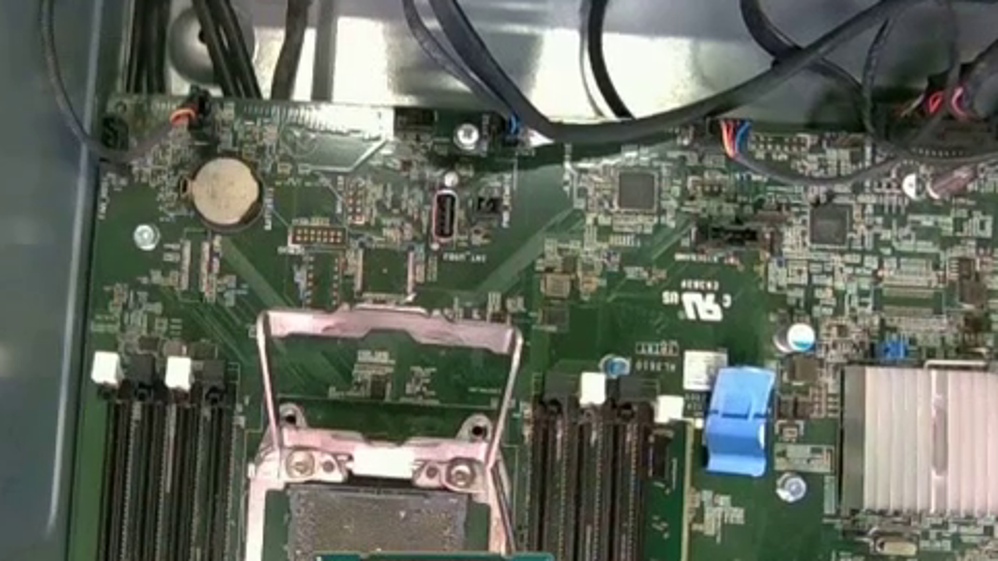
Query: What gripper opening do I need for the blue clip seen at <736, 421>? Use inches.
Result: 0.7 in, roughly.
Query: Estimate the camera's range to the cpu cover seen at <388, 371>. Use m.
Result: Close to 0.243 m.
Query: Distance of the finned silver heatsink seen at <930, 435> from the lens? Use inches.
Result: The finned silver heatsink seen at <930, 435> sits about 9.2 in away.
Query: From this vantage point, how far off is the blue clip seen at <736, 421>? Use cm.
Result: I'd say 23.7 cm.
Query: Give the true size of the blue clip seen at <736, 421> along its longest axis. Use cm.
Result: Roughly 3.1 cm at its longest.
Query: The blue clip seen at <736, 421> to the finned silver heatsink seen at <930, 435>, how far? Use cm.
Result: 5.5 cm or so.
